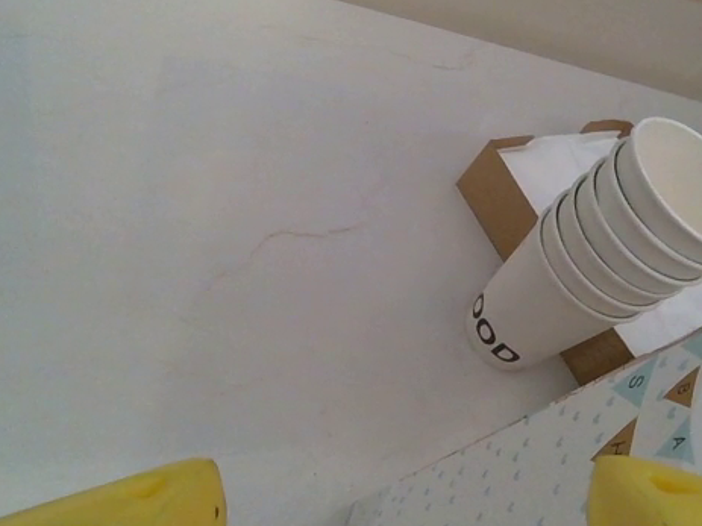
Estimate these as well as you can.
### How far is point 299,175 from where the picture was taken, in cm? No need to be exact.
Roughly 45 centimeters.

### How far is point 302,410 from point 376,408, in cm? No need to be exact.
About 5 centimeters apart.

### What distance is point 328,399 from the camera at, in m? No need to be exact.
About 0.37 meters from the camera.

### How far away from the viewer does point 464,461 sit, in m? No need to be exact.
0.22 meters from the camera.

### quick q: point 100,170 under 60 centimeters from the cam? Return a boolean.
True

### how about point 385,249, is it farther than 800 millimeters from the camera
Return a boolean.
False

